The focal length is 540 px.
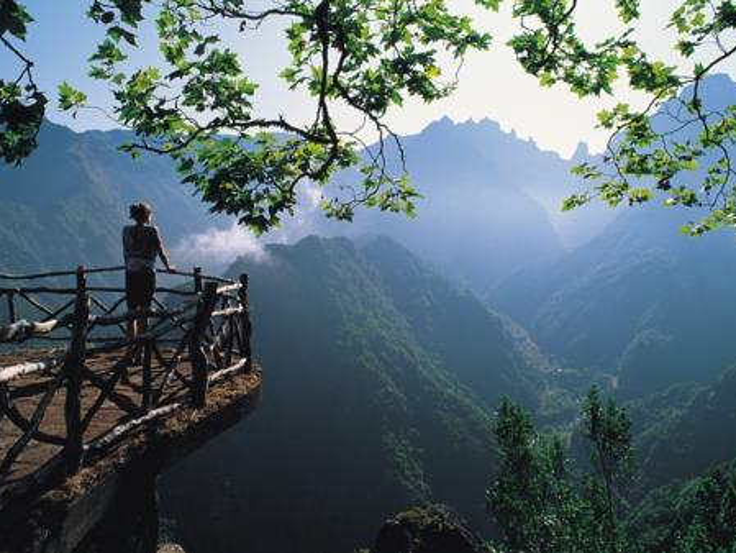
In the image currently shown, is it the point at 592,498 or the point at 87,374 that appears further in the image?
the point at 592,498

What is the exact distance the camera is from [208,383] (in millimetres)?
8166

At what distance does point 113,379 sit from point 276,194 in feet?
8.42

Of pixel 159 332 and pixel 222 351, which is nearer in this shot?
pixel 159 332

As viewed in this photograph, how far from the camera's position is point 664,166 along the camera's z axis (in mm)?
6557

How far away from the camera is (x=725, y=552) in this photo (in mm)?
26650

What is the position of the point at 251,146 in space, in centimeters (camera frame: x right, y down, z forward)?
(-132, -146, 617)

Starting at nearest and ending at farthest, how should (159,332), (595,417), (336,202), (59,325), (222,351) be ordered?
(59,325) → (159,332) → (336,202) → (222,351) → (595,417)

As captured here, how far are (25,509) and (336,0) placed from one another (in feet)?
17.6

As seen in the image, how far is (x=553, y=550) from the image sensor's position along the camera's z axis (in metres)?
32.4

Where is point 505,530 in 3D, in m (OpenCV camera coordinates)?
(8.75, 16.14, 34.54)

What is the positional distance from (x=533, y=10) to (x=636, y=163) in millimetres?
2347

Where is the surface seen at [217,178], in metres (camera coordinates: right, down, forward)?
(-1.59, -1.04, 5.75)

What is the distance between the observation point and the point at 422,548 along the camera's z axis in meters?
20.3

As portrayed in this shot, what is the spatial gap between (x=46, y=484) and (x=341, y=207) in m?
4.55

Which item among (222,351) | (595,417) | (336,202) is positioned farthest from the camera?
(595,417)

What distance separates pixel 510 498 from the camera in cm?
3466

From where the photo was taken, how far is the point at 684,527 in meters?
56.1

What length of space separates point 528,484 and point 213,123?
35287mm

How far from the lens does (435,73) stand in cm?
604

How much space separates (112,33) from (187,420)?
4.55m

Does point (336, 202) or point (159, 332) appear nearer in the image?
point (159, 332)

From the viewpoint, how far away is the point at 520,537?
3353 cm
